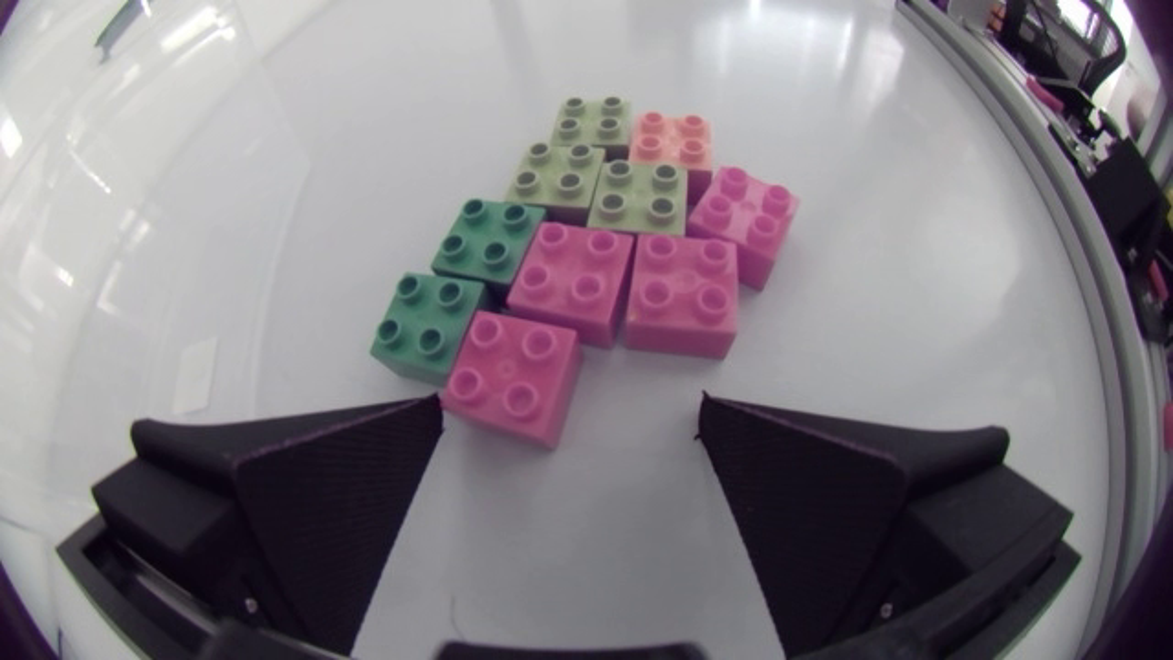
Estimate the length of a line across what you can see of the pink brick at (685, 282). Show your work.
Real size ≈ 3.4 cm
Opposite edges: (678, 352), (690, 239)
Size in pixels = √((690 - 678)² + (352 - 239)²) = 114 px
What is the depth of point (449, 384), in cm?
10.7
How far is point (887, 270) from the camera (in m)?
0.126
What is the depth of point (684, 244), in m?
0.122
